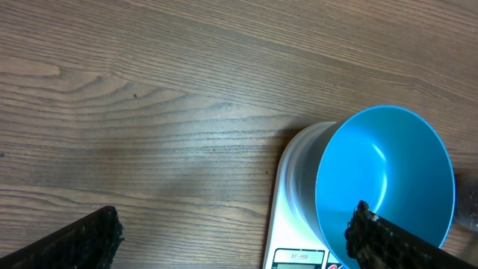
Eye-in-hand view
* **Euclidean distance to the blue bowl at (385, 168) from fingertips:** 27.1 centimeters
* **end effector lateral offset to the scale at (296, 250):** right: 6.7 centimeters
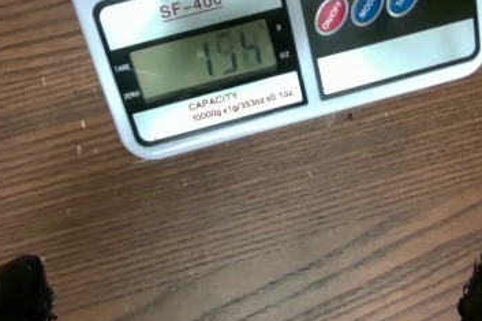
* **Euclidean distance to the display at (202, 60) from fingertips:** 9.4 centimeters
